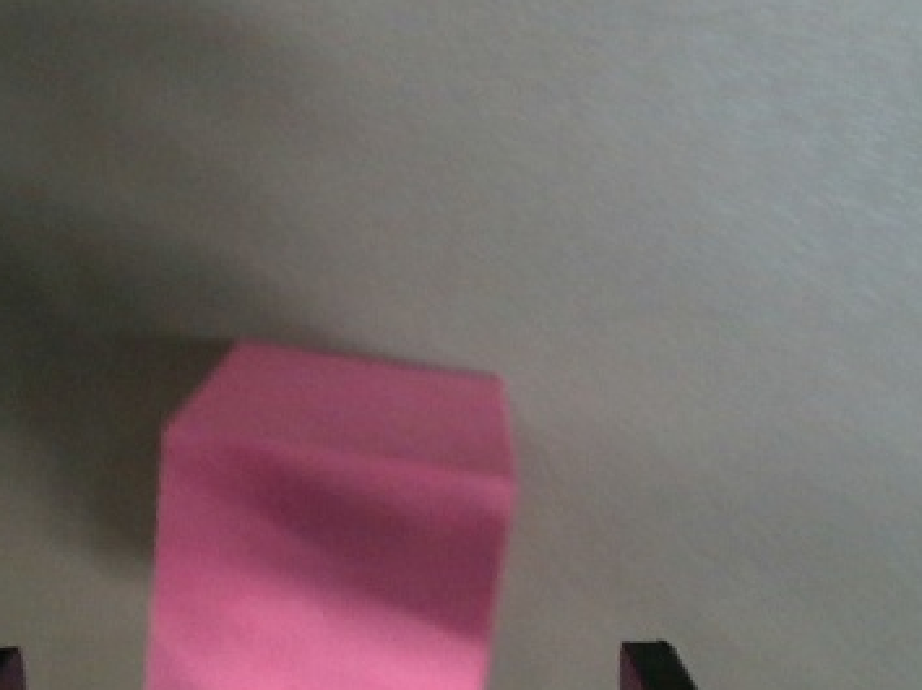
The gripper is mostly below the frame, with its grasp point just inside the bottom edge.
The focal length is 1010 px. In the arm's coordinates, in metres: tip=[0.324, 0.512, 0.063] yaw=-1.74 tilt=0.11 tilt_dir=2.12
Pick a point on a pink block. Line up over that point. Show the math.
Pink block: at (337, 488)
Going straight down, the gripper lands at: (328, 645)
Gap right in the image ≈ 0.002 m
Gap up in the image ≈ 0.028 m
Image right, in the arm's axes = (cos(yaw), sin(yaw)) = (cos(-1.74), sin(-1.74)) = (-0.168, -0.986)
Image up, in the arm's axes = (-sin(yaw), cos(yaw)) = (0.986, -0.168)
Move = gap right * image right + gap up * image up = 0.002 * (-0.168, -0.986) + 0.028 * (0.986, -0.168) = (0.027, -0.007) m
Goal = tip + move = (0.324, 0.512) + (0.027, -0.007) = (0.351, 0.505) m
Distance to move = sqrt(0.027^2 + (-0.007)^2) = 0.028 m
Already lined up (within 0.02 m)? 0.028 >= 0.02, so no
